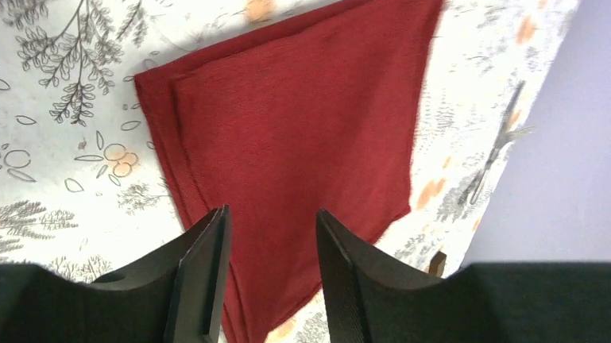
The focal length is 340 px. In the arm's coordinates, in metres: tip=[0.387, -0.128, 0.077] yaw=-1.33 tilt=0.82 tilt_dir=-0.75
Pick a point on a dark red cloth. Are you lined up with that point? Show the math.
Dark red cloth: at (280, 111)
Spot straight below the gripper: (207, 171)
Error right in the picture ~ 0.053 m
Error up in the picture ~ 0.022 m
Picture right, in the arm's axes = (cos(yaw), sin(yaw)) = (cos(-1.33), sin(-1.33)) = (0.238, -0.971)
Picture up, in the arm's axes = (-sin(yaw), cos(yaw)) = (0.971, 0.238)
Move = error right * picture right + error up * picture up = 0.053 * (0.238, -0.971) + 0.022 * (0.971, 0.238) = (0.034, -0.046) m
Goal = tip + move = (0.387, -0.128) + (0.034, -0.046) = (0.421, -0.174) m
Distance to move = sqrt(0.034**2 + (-0.046)**2) = 0.057 m
Lined up (within 0.02 m)? 0.057 >= 0.02, so no
